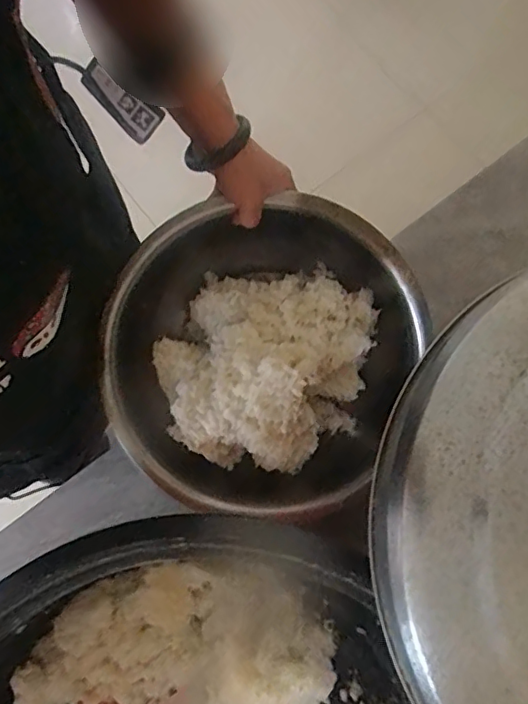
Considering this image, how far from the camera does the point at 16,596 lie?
0.390 metres

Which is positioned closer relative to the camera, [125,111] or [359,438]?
[125,111]

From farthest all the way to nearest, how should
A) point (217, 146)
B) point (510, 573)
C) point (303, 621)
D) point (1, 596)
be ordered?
1. point (217, 146)
2. point (303, 621)
3. point (1, 596)
4. point (510, 573)

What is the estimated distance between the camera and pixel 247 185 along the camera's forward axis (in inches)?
21.10

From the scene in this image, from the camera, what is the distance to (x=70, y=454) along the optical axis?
55.9cm

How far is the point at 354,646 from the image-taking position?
0.547 metres

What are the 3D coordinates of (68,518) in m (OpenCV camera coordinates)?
(-0.244, 0.208, 0.696)

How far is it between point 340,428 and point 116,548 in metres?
0.318

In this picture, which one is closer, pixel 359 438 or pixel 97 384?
pixel 97 384

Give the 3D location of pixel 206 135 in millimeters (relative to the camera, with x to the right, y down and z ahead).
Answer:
(-53, -201, 514)

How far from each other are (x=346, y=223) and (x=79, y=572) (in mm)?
398

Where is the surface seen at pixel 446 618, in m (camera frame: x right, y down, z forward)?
(0.113, 0.165, 0.346)

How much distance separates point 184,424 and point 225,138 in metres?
0.292

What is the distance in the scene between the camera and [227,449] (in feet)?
2.045

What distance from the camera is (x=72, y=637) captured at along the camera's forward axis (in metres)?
0.479

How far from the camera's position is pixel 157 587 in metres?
0.502

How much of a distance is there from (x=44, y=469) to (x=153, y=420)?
5.49 inches

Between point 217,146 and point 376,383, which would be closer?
point 217,146

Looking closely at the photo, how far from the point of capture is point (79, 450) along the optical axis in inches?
22.18

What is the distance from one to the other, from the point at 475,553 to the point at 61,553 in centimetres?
28.3

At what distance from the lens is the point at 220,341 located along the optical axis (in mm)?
597

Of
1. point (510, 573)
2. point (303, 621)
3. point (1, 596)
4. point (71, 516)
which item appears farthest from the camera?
point (71, 516)

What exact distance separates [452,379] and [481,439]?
0.044m
